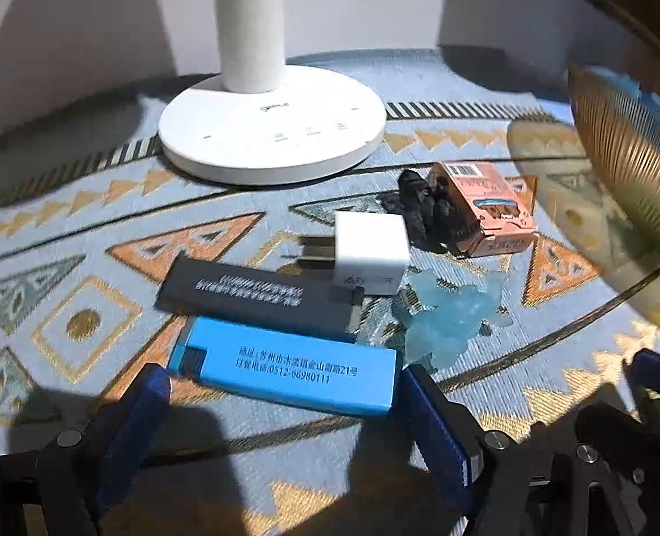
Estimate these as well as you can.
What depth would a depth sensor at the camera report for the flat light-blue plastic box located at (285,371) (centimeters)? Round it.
around 11 cm
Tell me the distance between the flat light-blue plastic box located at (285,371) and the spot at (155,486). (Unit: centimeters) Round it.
around 6 cm
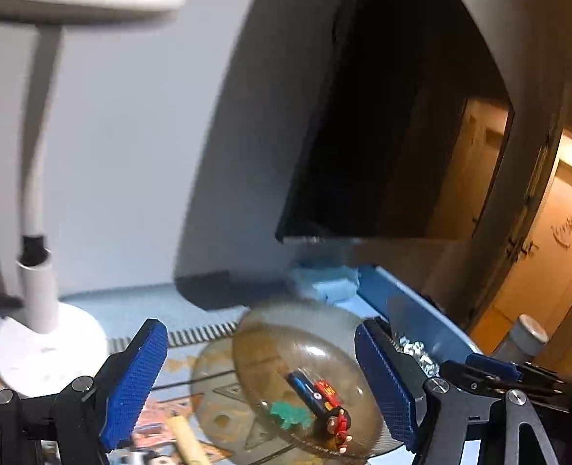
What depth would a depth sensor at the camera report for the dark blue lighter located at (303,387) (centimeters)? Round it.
around 36 cm
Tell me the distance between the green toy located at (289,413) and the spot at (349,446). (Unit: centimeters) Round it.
around 9 cm
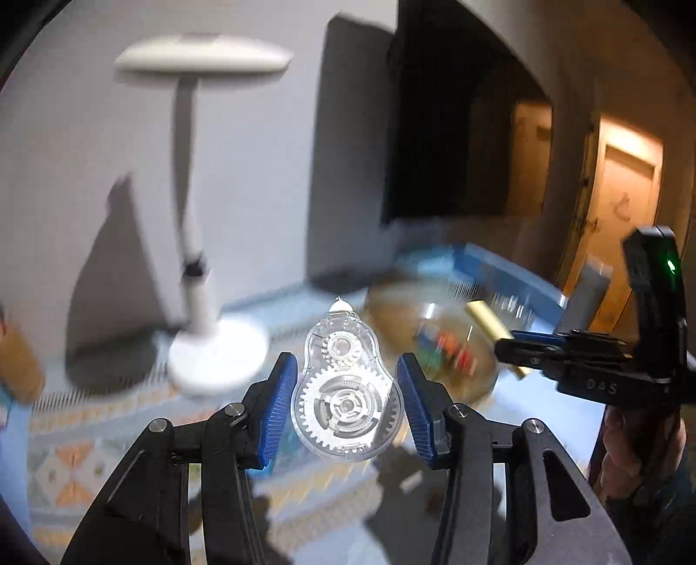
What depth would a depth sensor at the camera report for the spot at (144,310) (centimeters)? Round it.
around 35 cm
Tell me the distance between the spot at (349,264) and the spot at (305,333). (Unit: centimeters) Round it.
around 20 cm
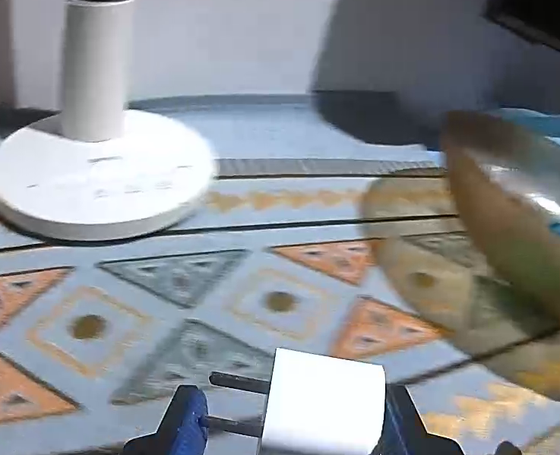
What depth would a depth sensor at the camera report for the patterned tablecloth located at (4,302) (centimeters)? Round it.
around 20 cm
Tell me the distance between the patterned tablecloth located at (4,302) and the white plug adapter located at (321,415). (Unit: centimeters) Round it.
around 18 cm
